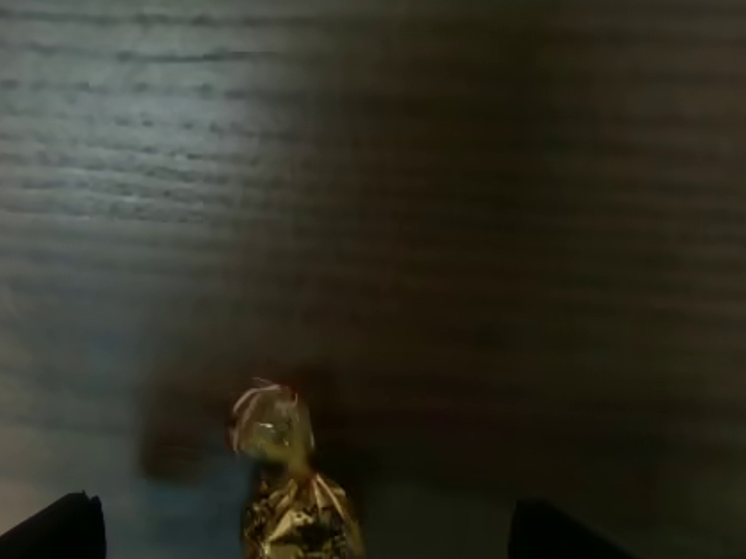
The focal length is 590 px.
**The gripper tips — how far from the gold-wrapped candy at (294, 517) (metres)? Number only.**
0.006

